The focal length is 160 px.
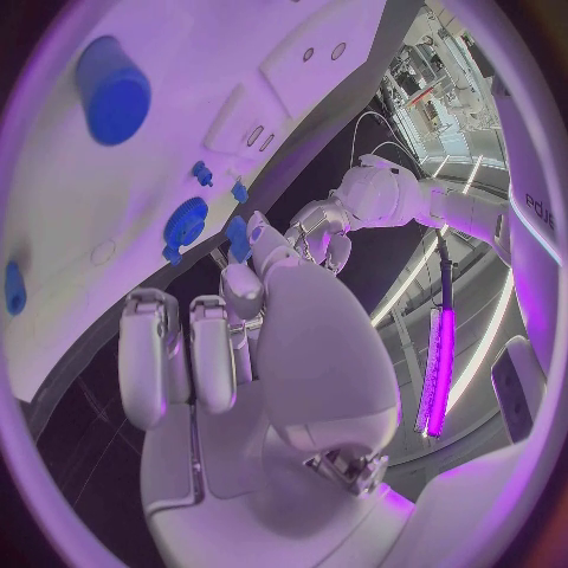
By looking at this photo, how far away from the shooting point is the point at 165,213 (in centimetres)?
13.5

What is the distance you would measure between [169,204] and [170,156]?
0.05 m

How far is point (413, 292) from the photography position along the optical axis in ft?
8.73

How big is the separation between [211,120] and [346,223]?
238mm

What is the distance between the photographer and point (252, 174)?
253 millimetres

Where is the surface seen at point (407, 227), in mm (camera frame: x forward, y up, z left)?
(1104, 391, -1122)

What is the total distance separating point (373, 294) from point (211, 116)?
4.790 feet

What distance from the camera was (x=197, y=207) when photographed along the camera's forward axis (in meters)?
0.16

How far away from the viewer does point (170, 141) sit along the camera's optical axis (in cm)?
8.2

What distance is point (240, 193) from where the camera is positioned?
235mm

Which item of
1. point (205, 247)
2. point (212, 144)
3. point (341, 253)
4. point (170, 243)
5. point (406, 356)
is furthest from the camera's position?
point (406, 356)

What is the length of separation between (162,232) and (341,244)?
10.19 inches

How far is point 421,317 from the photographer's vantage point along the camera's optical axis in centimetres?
227.9

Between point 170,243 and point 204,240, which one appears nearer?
point 170,243

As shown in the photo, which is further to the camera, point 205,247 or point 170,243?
point 205,247

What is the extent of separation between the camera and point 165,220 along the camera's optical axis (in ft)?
0.47

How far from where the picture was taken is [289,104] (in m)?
0.14

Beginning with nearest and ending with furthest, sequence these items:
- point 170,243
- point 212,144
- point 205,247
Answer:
point 212,144
point 170,243
point 205,247

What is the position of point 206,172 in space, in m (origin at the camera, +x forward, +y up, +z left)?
(0.130, 0.086, 0.070)

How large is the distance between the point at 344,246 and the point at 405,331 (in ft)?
9.06

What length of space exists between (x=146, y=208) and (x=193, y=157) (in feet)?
0.18

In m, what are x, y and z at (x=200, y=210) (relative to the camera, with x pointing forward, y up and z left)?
(0.170, 0.070, 0.094)

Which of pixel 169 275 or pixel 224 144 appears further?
pixel 169 275
